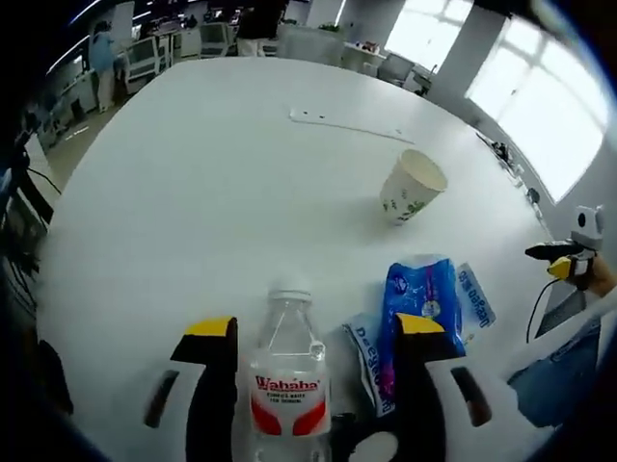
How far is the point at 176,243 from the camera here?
6.63 inches

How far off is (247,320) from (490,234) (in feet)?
1.556

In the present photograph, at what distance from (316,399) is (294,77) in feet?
2.220

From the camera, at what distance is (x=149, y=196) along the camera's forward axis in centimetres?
18.3

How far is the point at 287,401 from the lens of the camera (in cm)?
8.4

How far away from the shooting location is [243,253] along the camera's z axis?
0.601 ft

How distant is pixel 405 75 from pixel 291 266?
3060 millimetres

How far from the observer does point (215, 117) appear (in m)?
0.287

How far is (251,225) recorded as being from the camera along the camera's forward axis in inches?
7.89

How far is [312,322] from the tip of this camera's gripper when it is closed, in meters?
0.052

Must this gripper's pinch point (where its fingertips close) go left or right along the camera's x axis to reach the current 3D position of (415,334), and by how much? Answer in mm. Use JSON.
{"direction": "right", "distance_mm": 48}

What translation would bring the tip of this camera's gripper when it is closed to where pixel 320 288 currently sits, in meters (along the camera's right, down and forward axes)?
(0.007, 0.005, 0.060)

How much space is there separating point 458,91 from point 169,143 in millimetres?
3074

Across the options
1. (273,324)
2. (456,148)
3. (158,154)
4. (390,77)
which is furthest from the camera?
(390,77)

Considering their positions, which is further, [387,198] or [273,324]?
[387,198]

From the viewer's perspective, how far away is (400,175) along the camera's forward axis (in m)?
0.192

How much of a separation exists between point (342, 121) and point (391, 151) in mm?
115

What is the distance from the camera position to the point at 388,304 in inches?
6.53

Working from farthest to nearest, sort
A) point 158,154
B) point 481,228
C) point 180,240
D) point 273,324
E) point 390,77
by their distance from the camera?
point 390,77 > point 481,228 > point 158,154 > point 180,240 > point 273,324

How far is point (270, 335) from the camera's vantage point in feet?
0.380

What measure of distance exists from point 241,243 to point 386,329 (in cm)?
15.6

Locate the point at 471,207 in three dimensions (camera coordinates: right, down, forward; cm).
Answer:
(34.3, -4.8, 34.7)

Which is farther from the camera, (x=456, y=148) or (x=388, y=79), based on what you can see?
(x=388, y=79)

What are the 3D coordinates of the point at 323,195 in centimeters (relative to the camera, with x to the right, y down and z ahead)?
(1.0, -4.0, 24.5)

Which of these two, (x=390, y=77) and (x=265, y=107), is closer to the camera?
(x=265, y=107)

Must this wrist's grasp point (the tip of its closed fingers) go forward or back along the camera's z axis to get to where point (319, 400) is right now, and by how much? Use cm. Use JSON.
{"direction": "back", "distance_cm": 3.4}

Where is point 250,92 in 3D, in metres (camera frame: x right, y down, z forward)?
(-0.146, -0.305, 0.364)
